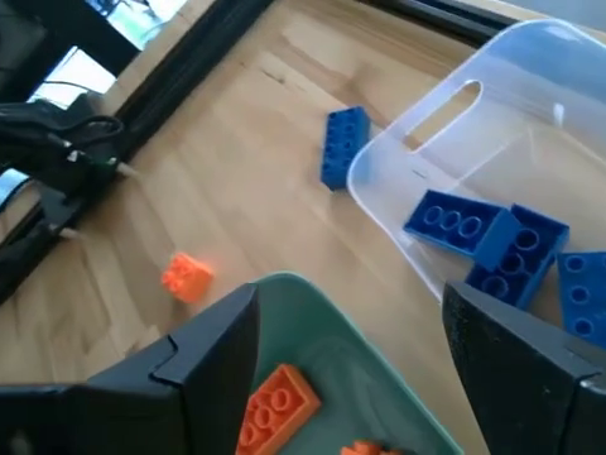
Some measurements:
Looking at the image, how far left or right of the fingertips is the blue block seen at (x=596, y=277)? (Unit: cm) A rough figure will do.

Centering the tool tip on the blue block seen at (x=596, y=277) calls for a sideways translation of 13 cm to the right.

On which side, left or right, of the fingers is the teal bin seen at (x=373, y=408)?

Horizontally, the teal bin seen at (x=373, y=408) is offset from the gripper to the right.

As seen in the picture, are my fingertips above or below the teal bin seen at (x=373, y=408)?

In the picture, the fingertips are above the teal bin seen at (x=373, y=408).

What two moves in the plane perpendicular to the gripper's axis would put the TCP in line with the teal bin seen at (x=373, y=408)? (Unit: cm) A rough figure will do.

To center the teal bin seen at (x=373, y=408) on the tool axis, the gripper moves 2 cm to the right and 14 cm down.

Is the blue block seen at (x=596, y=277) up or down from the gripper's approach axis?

To aim directly at the blue block seen at (x=596, y=277), the end effector must shift, in its own frame, down.

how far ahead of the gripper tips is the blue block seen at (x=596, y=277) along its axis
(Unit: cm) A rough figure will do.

Only counting the approach direction, the blue block seen at (x=596, y=277) is forward of the fingertip plane by 9 cm.

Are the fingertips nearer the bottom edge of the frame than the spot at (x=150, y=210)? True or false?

True.

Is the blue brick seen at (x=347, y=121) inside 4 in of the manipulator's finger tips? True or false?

false

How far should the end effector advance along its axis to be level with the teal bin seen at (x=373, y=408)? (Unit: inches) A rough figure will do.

In the gripper's forward direction, the gap from the tips to the teal bin seen at (x=373, y=408) measures 4 in.

